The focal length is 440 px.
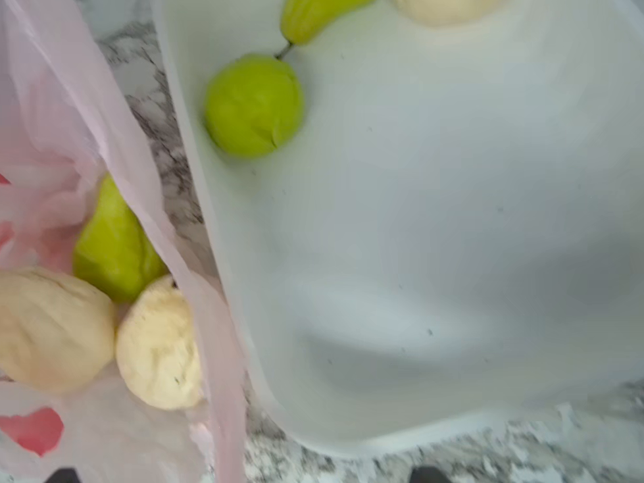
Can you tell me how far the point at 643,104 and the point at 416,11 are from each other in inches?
5.42

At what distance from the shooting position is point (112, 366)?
26.1 cm

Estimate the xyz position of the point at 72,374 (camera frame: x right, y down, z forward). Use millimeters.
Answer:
(-148, 75, 239)

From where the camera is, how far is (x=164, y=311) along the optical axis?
0.230m

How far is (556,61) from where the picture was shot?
1.053ft

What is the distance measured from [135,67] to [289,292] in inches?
10.00

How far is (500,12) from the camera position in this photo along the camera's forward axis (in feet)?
1.100

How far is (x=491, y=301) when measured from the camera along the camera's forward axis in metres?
0.298

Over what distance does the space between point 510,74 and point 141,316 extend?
0.291 metres

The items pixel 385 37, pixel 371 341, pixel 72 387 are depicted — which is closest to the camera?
pixel 72 387

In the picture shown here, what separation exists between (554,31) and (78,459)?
37.0 cm

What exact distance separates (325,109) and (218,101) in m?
0.092

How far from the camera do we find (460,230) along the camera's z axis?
312mm

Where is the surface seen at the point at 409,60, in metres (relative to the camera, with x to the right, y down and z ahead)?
(0.062, -0.127, 0.355)

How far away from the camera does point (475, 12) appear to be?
1.010 ft

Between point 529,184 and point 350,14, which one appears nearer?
point 529,184

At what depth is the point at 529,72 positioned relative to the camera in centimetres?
33.9

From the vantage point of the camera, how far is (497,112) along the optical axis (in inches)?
13.14

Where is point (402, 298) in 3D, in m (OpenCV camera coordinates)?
(0.049, 0.035, 0.303)

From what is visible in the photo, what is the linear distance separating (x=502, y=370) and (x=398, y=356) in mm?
57

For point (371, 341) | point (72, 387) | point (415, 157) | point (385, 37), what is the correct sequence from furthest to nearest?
1. point (385, 37)
2. point (415, 157)
3. point (371, 341)
4. point (72, 387)

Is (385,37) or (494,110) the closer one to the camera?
(494,110)

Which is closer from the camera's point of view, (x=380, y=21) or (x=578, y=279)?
(x=578, y=279)
